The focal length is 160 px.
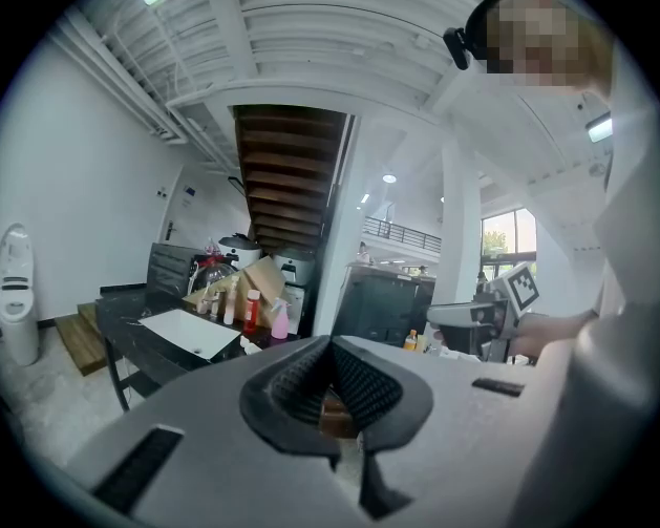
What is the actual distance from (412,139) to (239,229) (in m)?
4.420

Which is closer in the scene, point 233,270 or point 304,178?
point 233,270

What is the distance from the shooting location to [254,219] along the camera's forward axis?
2703 millimetres

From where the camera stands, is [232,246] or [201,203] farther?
[201,203]

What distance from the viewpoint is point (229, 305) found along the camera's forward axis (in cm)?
75.0

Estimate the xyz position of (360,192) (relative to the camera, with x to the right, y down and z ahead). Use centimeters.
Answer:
(23.1, -54.2, 112.1)

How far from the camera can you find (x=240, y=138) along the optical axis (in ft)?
4.861

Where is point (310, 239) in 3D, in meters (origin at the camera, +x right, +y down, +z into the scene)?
(-0.387, -0.469, 3.016)

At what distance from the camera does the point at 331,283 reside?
1.093 m

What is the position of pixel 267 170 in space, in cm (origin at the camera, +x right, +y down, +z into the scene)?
(-89.5, -132.2, 195.2)

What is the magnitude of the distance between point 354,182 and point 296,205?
5.181 feet

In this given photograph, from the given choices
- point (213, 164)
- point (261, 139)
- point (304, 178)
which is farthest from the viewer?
point (213, 164)

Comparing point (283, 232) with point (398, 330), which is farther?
point (283, 232)

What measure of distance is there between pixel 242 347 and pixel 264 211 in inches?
94.84

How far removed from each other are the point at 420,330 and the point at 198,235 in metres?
4.119

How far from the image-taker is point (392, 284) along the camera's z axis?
1162 millimetres

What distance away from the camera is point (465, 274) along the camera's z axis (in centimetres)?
92.9

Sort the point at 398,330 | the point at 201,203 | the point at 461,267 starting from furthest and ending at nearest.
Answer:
the point at 201,203, the point at 398,330, the point at 461,267

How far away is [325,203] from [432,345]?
7.009 ft

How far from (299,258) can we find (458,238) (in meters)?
1.640

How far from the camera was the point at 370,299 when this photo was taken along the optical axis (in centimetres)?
116.1

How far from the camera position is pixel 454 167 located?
3.425 feet

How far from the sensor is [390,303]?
117.0cm
